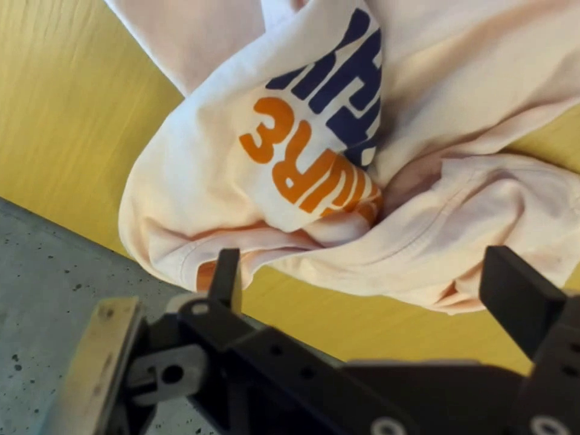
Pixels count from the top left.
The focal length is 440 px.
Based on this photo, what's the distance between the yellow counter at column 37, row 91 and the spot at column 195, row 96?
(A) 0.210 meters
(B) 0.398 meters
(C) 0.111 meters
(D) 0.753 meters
(C)
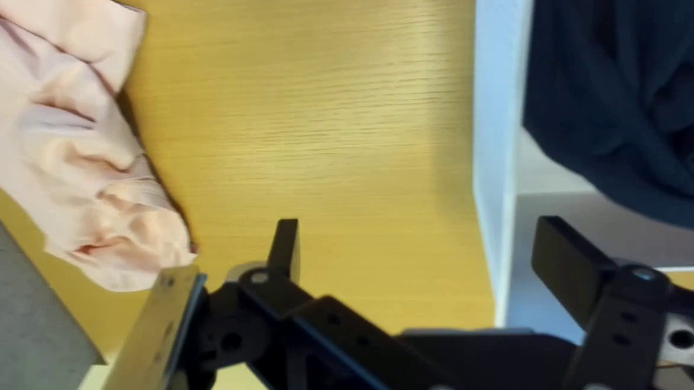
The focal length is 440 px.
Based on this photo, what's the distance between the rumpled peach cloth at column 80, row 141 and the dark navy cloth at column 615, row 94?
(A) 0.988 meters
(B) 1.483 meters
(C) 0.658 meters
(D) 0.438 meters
(D)
